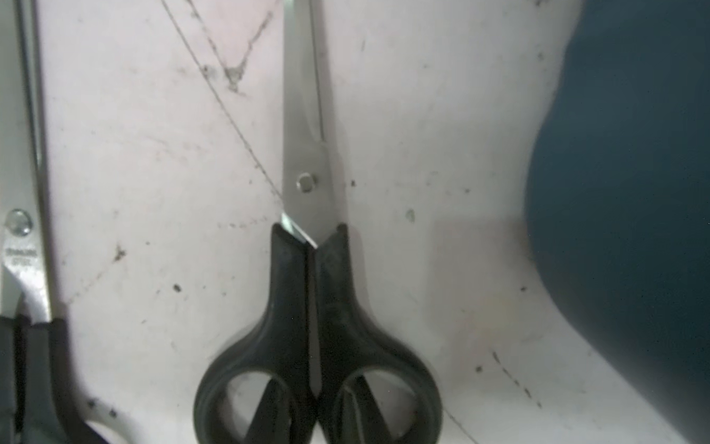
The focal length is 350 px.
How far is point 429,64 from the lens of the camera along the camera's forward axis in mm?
82

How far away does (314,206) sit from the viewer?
0.284 ft

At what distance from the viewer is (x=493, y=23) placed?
82 millimetres

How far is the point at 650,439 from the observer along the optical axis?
0.113 meters

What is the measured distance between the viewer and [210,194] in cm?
8.4

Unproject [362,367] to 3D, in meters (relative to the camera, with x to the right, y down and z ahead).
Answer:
(0.001, 0.033, 0.090)

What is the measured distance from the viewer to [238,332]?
9.4 centimetres

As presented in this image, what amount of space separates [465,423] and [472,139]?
0.238 feet

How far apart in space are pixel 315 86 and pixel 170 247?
5.2 centimetres

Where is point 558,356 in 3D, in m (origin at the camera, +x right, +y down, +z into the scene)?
(0.053, 0.033, 0.104)

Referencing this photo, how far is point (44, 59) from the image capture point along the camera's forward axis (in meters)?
0.072

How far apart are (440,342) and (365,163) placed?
0.161ft

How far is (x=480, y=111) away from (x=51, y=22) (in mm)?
102

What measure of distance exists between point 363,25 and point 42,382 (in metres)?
0.116

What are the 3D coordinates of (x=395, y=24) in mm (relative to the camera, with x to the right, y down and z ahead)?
(9, -42, 79)

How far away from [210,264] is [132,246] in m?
0.020

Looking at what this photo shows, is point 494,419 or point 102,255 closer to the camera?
point 102,255

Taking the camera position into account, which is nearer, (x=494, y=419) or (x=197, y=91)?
(x=197, y=91)

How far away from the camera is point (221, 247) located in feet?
0.287

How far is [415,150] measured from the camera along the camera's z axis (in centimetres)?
8.7
